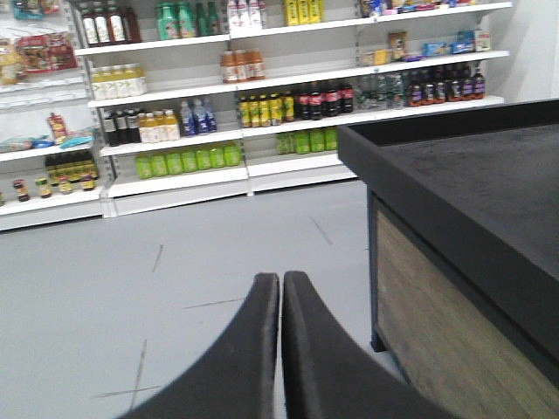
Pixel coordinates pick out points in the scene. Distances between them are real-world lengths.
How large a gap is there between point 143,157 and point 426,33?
216.4 centimetres

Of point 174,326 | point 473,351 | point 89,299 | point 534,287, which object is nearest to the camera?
point 534,287

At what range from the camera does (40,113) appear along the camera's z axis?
2.901 m

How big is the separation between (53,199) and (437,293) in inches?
100.79

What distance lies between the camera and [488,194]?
866mm

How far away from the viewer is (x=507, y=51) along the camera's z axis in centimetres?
287.3

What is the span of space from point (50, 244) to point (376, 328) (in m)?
1.965

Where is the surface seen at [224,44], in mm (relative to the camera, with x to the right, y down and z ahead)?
(-352, -1031, 2915)

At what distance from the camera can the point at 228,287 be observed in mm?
1891

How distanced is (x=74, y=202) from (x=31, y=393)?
1504 mm

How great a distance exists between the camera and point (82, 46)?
2.803 metres

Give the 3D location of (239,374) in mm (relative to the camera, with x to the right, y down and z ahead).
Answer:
(-6, 29, 70)

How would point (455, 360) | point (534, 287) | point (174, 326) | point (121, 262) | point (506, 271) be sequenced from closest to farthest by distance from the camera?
point (534, 287) < point (506, 271) < point (455, 360) < point (174, 326) < point (121, 262)

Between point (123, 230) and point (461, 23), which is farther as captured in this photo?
point (461, 23)

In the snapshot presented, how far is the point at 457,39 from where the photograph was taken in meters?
3.123

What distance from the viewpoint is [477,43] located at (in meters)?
2.948

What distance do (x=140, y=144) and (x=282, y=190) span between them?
0.976 m

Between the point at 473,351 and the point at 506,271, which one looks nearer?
the point at 506,271

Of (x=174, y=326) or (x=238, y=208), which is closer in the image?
(x=174, y=326)

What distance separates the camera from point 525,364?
2.158ft

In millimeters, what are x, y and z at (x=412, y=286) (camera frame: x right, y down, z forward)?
(327, 217, 1050)

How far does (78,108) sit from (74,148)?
392mm

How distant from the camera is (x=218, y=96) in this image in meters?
3.017
